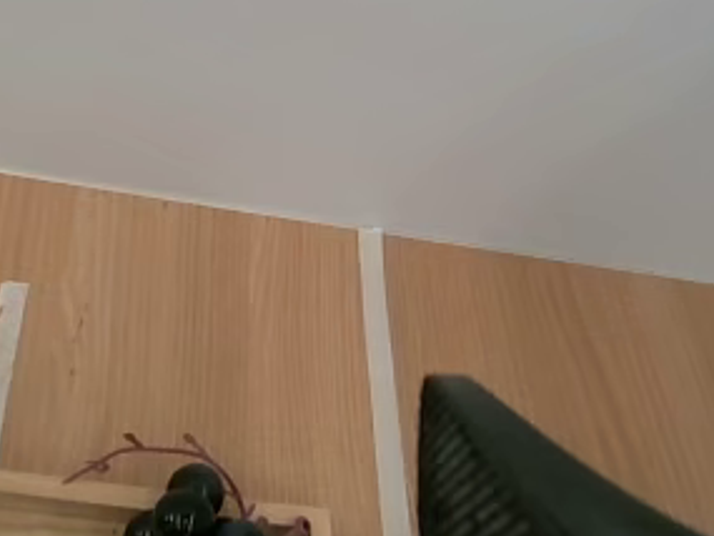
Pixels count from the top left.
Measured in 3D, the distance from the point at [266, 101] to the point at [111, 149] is 77 millimetres.
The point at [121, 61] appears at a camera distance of 386 millimetres.
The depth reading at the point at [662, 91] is 420 millimetres.
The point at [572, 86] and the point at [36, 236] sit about 243 millimetres from each other.
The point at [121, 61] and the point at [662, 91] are 229 millimetres apart.
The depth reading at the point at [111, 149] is 430 millimetres.
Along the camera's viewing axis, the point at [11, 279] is 409 millimetres out.
